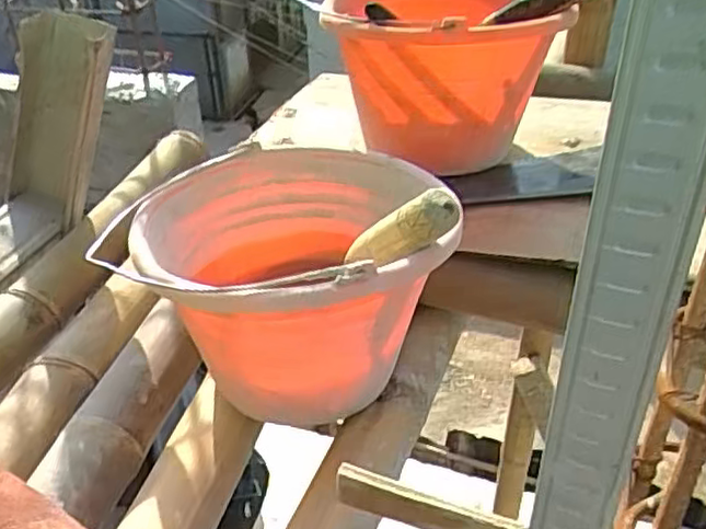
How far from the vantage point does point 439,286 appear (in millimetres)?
659

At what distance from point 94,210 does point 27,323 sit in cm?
17.3

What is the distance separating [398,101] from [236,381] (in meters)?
0.312

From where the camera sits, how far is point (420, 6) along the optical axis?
2.610ft

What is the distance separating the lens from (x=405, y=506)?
40.7cm

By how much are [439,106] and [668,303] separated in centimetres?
46.7

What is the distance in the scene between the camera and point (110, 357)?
2.142 feet

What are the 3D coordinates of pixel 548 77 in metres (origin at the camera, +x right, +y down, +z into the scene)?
(0.261, -0.250, 0.987)

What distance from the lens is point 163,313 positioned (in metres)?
0.675

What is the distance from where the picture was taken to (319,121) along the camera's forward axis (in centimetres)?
90.4

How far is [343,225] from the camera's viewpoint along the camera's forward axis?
0.666 metres

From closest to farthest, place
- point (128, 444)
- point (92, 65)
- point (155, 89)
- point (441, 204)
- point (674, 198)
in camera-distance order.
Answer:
point (674, 198) < point (441, 204) < point (128, 444) < point (92, 65) < point (155, 89)

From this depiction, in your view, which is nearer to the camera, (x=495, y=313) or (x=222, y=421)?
(x=222, y=421)

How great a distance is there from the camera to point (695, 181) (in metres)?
0.228

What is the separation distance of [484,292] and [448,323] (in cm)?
6.2

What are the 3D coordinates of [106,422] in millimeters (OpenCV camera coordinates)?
(-200, 128, 577)

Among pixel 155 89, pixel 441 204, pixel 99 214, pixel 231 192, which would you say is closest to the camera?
pixel 441 204

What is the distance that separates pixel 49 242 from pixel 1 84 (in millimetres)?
1136

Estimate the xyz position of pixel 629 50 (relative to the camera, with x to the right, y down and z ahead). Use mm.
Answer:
(81, -62, 218)

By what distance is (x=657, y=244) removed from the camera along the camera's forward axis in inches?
9.56

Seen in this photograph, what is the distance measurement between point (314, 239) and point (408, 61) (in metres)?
0.179

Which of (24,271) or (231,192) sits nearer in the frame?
(231,192)

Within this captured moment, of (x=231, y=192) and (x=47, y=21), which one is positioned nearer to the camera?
(x=231, y=192)
